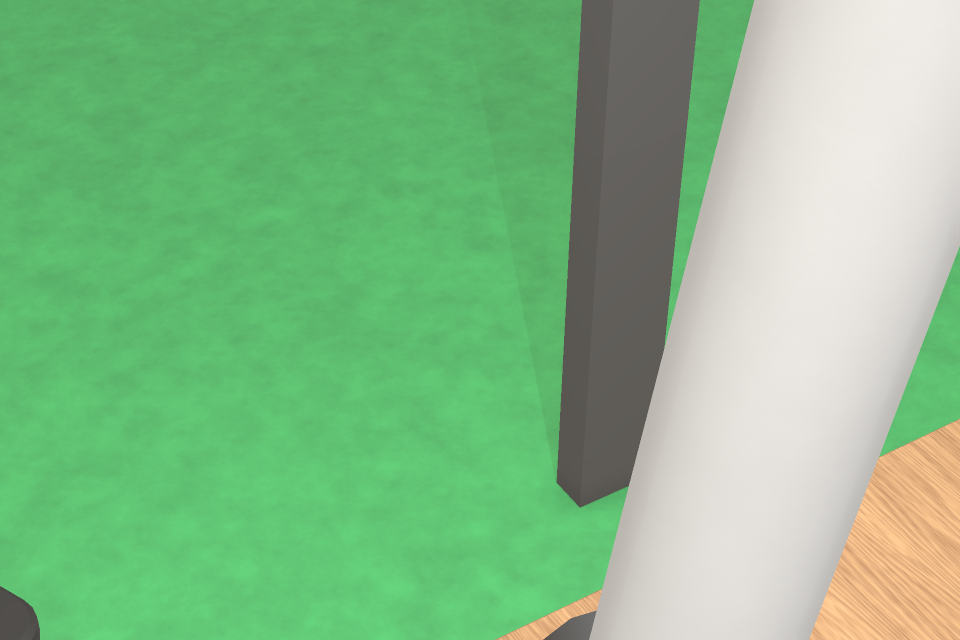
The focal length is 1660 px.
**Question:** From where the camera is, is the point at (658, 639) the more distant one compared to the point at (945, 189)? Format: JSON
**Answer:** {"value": true}

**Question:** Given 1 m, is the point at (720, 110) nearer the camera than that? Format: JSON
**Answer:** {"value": false}

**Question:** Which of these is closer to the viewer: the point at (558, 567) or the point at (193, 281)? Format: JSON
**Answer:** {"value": "point at (558, 567)"}

